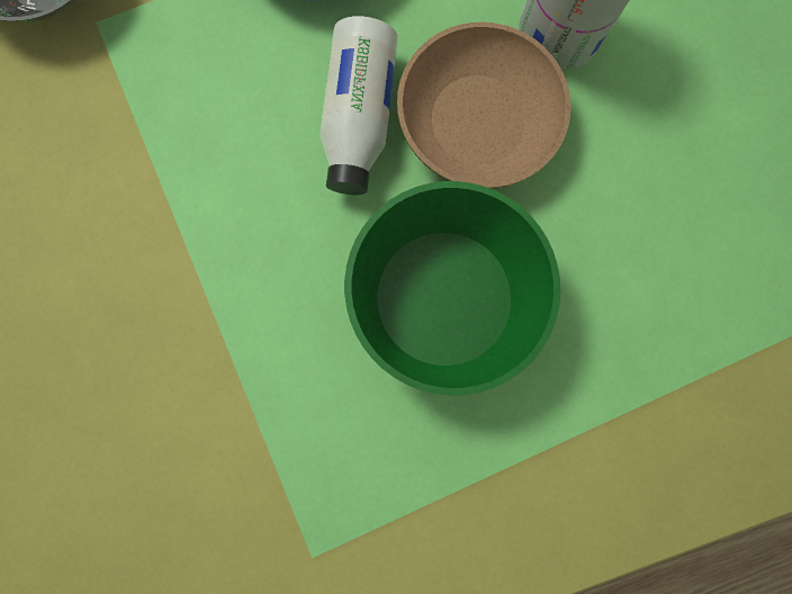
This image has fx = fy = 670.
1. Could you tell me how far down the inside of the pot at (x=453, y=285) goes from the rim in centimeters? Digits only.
6.1
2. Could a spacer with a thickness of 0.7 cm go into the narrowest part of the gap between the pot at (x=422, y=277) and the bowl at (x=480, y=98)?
Yes
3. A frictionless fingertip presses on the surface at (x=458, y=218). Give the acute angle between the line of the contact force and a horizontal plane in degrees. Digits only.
20
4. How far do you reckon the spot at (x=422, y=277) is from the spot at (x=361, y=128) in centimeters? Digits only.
11.5
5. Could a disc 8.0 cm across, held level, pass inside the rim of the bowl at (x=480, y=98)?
Yes
